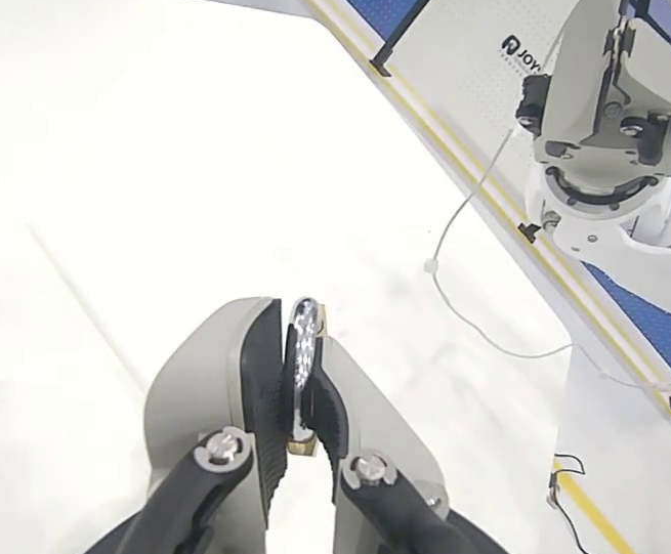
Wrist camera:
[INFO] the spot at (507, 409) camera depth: 19 in
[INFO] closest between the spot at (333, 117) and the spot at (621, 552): the spot at (333, 117)
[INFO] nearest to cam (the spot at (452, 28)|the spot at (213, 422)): the spot at (213, 422)
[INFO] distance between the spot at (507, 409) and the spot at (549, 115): 13 in
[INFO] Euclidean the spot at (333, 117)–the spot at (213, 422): 21 in
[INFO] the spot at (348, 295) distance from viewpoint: 16 in
